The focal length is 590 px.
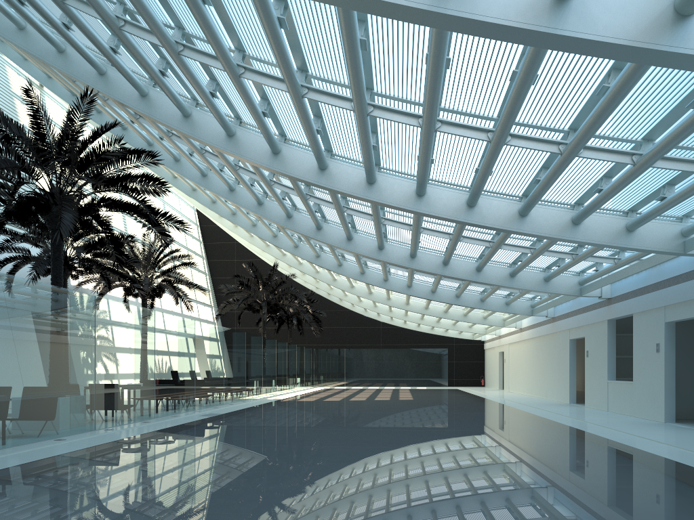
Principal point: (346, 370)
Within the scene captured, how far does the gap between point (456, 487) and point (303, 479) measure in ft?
5.57

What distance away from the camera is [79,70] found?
11.6 m

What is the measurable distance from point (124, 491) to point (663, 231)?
32.5 ft

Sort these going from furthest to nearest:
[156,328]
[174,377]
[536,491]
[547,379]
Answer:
[547,379], [174,377], [156,328], [536,491]

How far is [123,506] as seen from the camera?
17.6 feet

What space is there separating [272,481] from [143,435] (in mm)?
5574

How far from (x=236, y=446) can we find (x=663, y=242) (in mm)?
8324

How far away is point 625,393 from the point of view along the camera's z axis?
1556 centimetres

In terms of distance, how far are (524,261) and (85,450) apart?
11.0 metres

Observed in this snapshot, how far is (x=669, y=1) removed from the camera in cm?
471

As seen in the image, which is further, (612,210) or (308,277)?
(308,277)

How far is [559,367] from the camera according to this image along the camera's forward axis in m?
22.0

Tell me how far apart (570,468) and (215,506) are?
177 inches

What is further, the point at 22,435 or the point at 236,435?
the point at 236,435

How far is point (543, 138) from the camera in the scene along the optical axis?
25.8ft

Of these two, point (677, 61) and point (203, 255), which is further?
point (203, 255)

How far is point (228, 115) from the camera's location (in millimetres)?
11382

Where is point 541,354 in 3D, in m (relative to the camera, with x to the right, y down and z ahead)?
(8.21, -0.65, 24.97)

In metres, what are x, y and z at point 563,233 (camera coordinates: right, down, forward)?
(3.95, -2.48, 10.77)

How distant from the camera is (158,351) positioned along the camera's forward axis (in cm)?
1463

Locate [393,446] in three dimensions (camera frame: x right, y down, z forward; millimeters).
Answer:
(748, 1237, 9524)

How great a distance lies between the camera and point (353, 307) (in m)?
41.6

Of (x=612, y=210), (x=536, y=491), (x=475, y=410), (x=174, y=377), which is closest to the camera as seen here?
(x=536, y=491)
